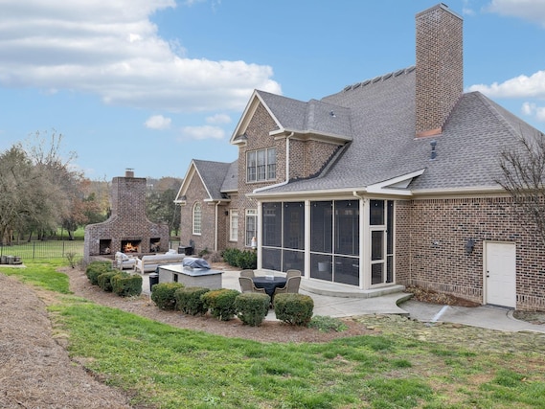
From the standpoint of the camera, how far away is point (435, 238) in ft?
42.1

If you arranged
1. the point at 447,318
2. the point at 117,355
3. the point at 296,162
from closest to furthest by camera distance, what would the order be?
the point at 117,355, the point at 447,318, the point at 296,162

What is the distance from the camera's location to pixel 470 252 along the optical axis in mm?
11921

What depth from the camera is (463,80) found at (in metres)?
16.0

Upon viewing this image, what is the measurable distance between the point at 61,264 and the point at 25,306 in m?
13.1

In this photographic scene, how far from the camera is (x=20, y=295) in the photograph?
33.2ft

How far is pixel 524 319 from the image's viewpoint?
9.86 m

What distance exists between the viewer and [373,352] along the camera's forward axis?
22.3 feet

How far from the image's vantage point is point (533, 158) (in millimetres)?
10764

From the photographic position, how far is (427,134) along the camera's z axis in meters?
15.1

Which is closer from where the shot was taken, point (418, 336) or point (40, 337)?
point (40, 337)

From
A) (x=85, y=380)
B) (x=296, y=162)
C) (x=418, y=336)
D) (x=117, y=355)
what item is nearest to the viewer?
(x=85, y=380)

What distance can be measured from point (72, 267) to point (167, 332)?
1365 centimetres

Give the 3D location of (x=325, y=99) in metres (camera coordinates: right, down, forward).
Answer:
(3.16, -6.30, 24.23)

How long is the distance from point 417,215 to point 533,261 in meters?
3.67

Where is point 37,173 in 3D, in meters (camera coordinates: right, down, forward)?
(-20.88, -2.73, 36.80)

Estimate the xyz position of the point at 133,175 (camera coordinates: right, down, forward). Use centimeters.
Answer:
(-715, -148, 2116)

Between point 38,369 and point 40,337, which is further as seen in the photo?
point 40,337

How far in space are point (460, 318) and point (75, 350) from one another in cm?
864

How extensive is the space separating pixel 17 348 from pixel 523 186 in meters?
11.5

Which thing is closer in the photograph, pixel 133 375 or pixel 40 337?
pixel 133 375

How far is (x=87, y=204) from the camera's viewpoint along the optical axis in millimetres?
46083

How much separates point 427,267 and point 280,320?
6.34m
